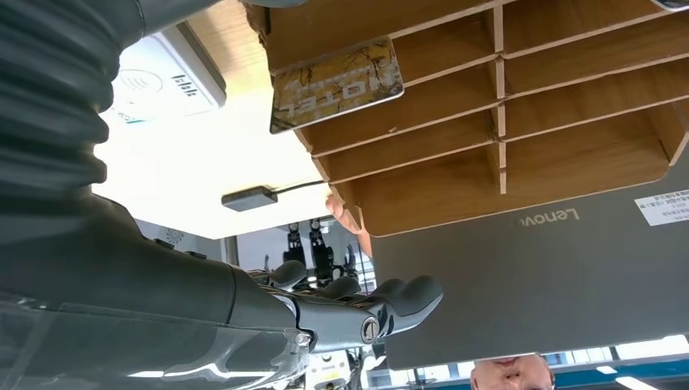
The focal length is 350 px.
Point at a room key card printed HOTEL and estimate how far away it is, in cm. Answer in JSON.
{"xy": [350, 81], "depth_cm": 14.6}
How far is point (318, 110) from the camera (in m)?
0.14
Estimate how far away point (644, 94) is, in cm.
18.5
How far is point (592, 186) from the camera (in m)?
0.23
